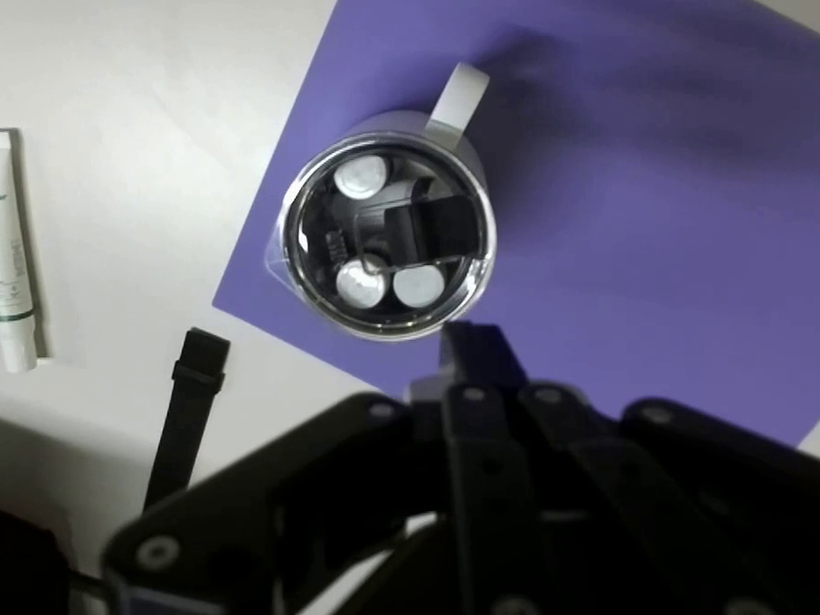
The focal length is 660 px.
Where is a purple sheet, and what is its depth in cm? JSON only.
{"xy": [702, 146], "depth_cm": 32.5}
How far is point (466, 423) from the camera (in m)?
0.116
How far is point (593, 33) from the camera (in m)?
0.315
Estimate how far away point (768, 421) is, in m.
0.368
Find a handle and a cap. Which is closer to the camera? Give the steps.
Handle: at (457, 102), depth ~ 25.6 cm
Cap: at (15, 331), depth ~ 40.0 cm
Comparison: 25.6 < 40.0
Answer: handle
